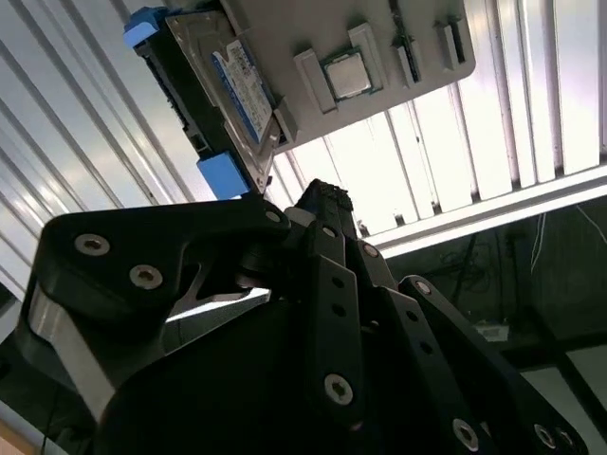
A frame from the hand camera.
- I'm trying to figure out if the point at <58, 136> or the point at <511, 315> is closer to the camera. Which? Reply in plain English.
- The point at <58, 136>.
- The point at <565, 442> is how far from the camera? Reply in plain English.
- 0.078 m.
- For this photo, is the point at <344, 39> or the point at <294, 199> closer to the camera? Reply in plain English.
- Going with the point at <344, 39>.
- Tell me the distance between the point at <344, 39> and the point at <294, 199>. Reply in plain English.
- Just about 0.162 m.
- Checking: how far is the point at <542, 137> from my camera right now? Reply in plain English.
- About 0.351 m from the camera.
